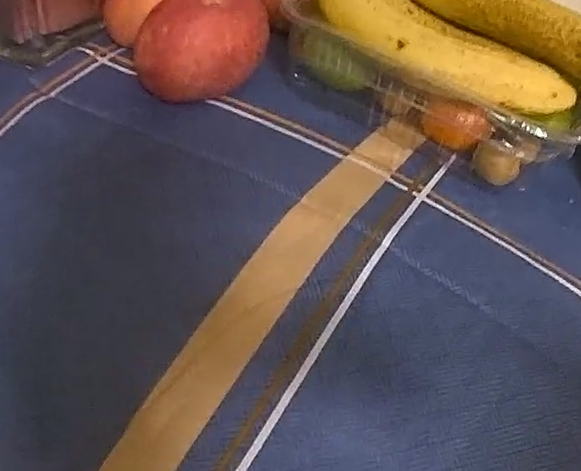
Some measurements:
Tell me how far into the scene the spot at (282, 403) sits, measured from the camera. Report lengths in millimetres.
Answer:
177mm, roughly.
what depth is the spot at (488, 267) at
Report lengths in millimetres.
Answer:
It's roughly 229mm from the lens.
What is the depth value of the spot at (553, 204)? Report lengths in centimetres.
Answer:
I'd estimate 27.1cm.
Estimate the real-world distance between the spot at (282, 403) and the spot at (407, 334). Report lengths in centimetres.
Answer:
About 5.9cm, straight-line.
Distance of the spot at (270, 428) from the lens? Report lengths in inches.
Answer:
Maybe 6.7in.
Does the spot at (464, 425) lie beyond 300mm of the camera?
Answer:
No
